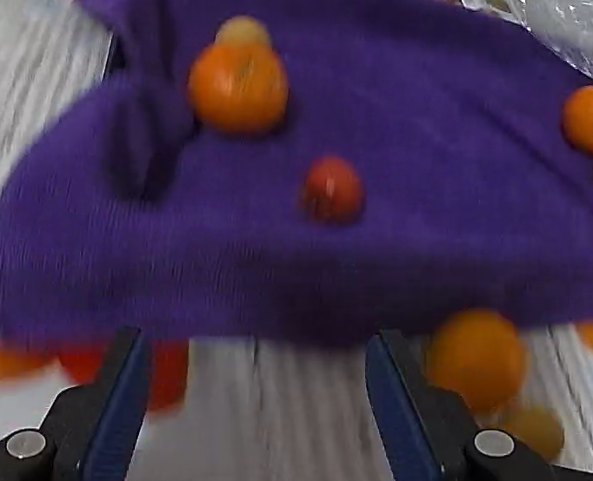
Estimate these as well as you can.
Question: Is the distance from the camera to the loose orange at (475, 359) greater than the distance to the large orange at (238, 88)? Reply YES or NO.
Answer: NO

Question: How far into the scene is the point at (56, 108), counting from the camera, in inches? Use a full sentence.
Answer: The distance from the camera to the point at (56, 108) is 8.2 inches.

Question: Find the distance between the point at (37, 138) and the camera. (Unit: inches) Use a full sentence.
Answer: The point at (37, 138) lies at roughly 6.0 inches from the camera.

Question: Give me the range from the camera to the point at (36, 194). (Unit: inches) Use a full sentence.
Answer: The point at (36, 194) has a depth from the camera of 5.5 inches.

Question: Could you work out the distance between the large orange at (238, 88) and the loose orange at (475, 359), in inches? Use a full sentence.
Answer: The real-world distance between the large orange at (238, 88) and the loose orange at (475, 359) is approximately 5.2 inches.

Question: Tell me which of the point at (499, 114) and the point at (189, 363) sits nearer to the lens. Use a full sentence.
Answer: The nearer to the camera, of the point at (499, 114) and the point at (189, 363), is the point at (189, 363).

Question: Depth estimate for the point at (289, 466), please. (Unit: inches) Use a full sentence.
Answer: The point at (289, 466) appears at a camera distance of 5.6 inches.

